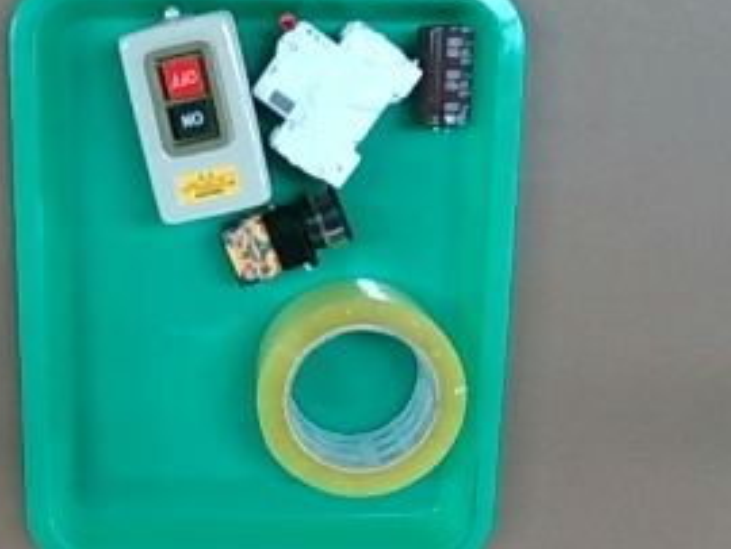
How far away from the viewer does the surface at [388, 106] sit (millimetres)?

about 574 millimetres

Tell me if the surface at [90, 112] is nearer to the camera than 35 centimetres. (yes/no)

no

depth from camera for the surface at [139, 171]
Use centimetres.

about 56.3 centimetres

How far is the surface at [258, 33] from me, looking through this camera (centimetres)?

about 55.0 centimetres

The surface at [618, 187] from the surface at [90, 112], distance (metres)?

about 0.293 metres

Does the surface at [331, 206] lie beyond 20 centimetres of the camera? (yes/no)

yes

